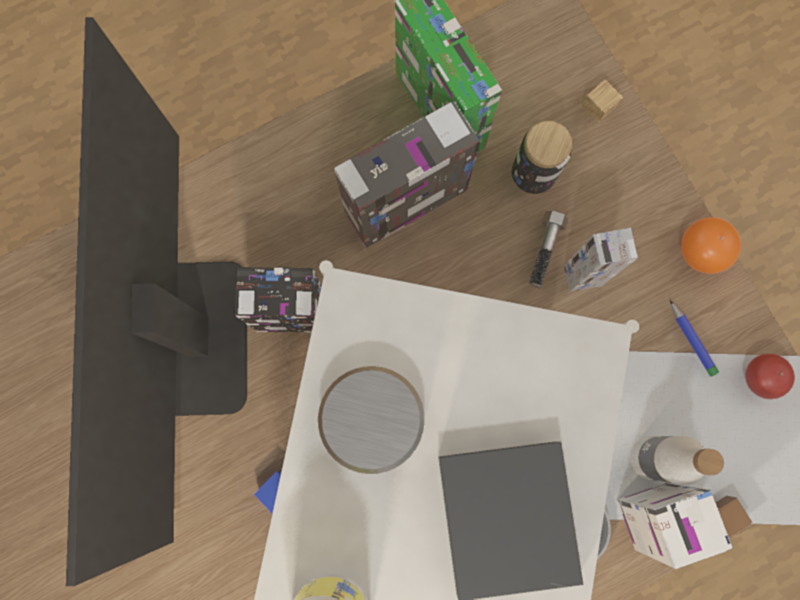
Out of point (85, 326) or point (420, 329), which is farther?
point (85, 326)

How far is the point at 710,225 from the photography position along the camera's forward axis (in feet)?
3.87

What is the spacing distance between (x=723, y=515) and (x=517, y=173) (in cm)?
54.5

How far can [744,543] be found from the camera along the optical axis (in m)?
2.00

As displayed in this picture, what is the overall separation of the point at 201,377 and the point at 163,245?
21.3 cm

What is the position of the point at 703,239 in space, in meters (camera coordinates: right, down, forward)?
(0.419, -0.083, 1.176)

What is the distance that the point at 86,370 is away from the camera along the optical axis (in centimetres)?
81.0

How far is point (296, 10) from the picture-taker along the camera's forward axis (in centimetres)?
222.5

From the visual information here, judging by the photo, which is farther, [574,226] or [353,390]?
[574,226]

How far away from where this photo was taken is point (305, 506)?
0.69 m

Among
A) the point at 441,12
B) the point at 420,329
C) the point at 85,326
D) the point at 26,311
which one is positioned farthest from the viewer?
the point at 26,311

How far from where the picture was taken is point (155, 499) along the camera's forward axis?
102.3 cm

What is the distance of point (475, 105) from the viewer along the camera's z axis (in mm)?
1059

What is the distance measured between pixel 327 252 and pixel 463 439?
1.945 feet

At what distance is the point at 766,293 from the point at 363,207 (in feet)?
4.68

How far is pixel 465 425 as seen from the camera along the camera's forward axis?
2.313 ft

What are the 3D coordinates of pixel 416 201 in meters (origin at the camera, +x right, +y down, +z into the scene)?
(0.022, -0.133, 1.154)

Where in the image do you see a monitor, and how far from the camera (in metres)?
[137, 325], 0.944 metres
